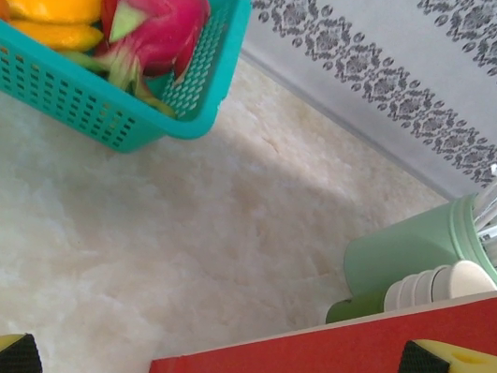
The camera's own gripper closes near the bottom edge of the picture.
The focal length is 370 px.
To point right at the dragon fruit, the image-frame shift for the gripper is up.
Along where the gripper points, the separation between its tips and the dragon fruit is 292 mm.
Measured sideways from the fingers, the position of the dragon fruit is 59 mm left.
